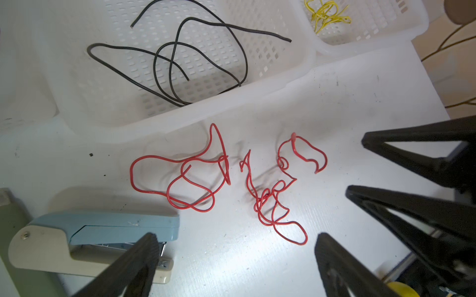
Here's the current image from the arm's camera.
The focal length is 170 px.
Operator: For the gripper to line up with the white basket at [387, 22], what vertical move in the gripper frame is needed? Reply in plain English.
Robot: Relative to where the jaws point in the wrist view, the white basket at [387, 22] is 15 centimetres up.
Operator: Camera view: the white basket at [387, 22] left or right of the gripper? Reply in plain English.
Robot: With respect to the fingers, the white basket at [387, 22] is located on the right.
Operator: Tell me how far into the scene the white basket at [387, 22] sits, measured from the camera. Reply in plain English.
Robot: The distance between the lens and the white basket at [387, 22] is 31 centimetres.
